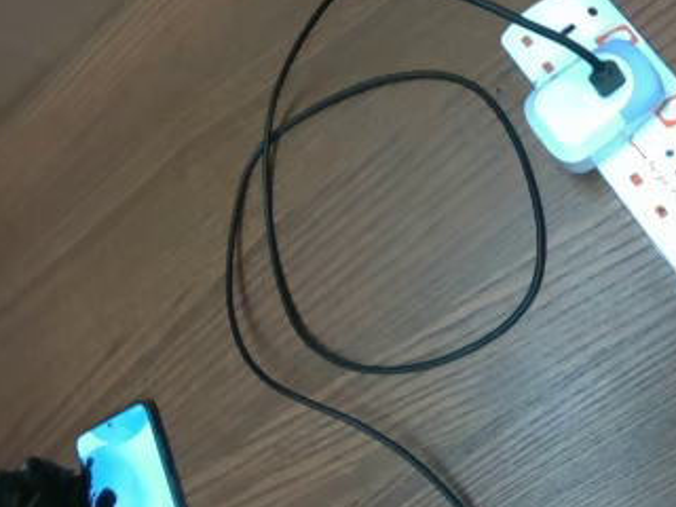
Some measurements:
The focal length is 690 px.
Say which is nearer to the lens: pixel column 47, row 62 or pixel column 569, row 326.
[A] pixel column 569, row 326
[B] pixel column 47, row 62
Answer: [A]
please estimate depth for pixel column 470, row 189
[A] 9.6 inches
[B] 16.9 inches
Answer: [B]
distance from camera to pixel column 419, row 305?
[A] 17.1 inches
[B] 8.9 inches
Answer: [A]
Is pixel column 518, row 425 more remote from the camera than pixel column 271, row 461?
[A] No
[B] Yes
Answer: [A]
